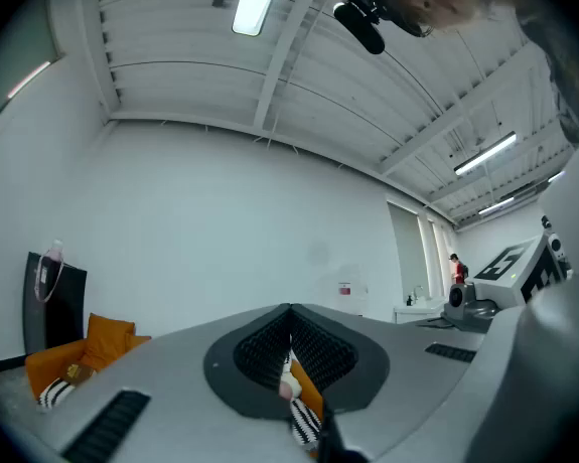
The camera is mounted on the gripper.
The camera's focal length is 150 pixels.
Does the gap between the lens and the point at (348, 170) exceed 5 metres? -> Nope.
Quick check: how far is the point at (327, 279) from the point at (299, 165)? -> 1.32 metres.
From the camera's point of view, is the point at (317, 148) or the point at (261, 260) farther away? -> The point at (317, 148).
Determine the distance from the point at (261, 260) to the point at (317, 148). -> 1.49 metres.
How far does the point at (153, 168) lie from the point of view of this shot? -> 1.05 metres.
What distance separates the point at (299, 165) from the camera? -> 1.74 metres.
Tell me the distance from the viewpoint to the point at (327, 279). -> 1.37 metres.
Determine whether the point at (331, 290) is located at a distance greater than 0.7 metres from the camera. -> Yep.
